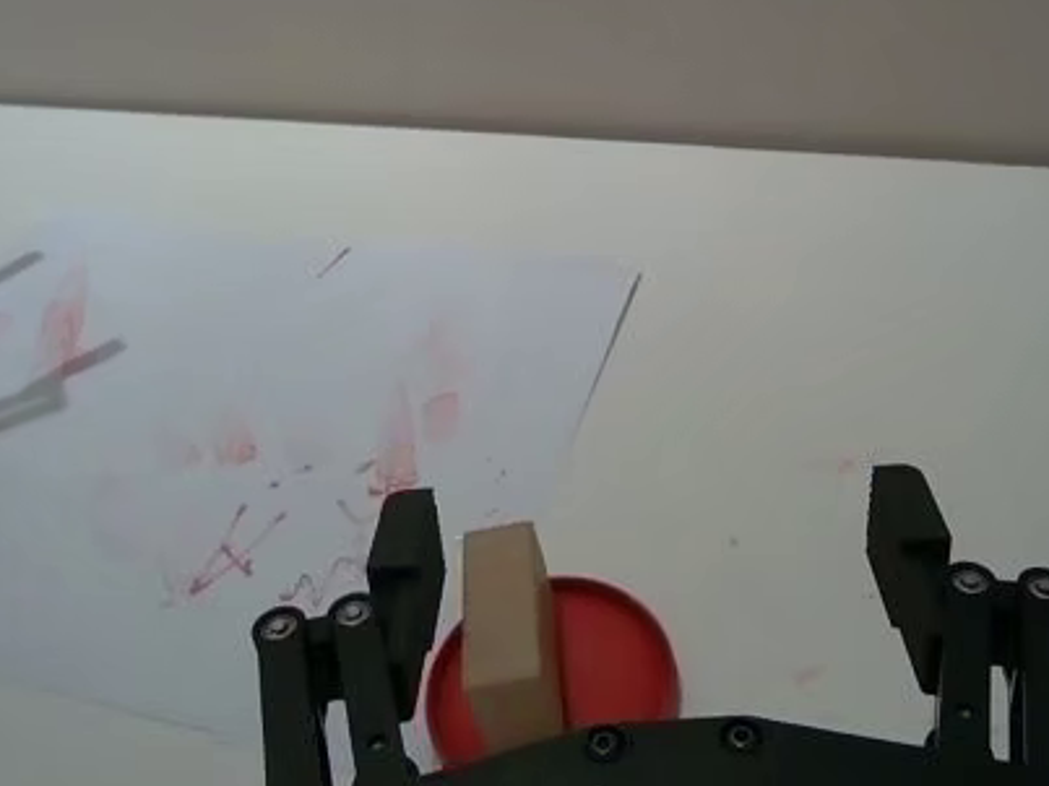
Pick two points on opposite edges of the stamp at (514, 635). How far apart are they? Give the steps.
Real span ≈ 2.0 cm
Endpoints: (465, 641), (550, 631)
Span in the image = √((550 − 465)² + (641 − 631)²) = 86 px
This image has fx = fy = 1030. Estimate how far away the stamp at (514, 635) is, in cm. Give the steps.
Distance from the camera = focal length × real span ÷ span in the image = 1030 × 2.0 ÷ 86 = 24.0 cm
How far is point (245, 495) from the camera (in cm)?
33.8
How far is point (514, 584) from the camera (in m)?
0.247
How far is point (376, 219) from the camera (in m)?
0.464
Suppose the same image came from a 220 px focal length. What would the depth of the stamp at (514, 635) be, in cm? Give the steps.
Distance from the camera = focal length × real span ÷ span in the image = 220 × 2.0 ÷ 86 = 5.1 cm
